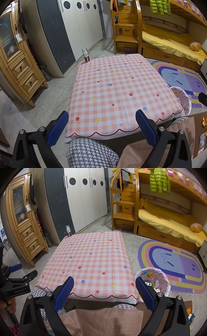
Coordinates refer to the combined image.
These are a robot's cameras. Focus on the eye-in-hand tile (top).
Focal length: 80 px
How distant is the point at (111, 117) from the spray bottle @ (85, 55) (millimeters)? about 415 mm
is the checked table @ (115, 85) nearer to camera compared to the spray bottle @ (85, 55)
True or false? true
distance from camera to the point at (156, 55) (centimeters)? about 120.5 cm
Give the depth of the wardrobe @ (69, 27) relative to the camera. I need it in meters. about 1.046 m
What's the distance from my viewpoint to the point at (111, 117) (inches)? about 10.0 in
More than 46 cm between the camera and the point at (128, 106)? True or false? false
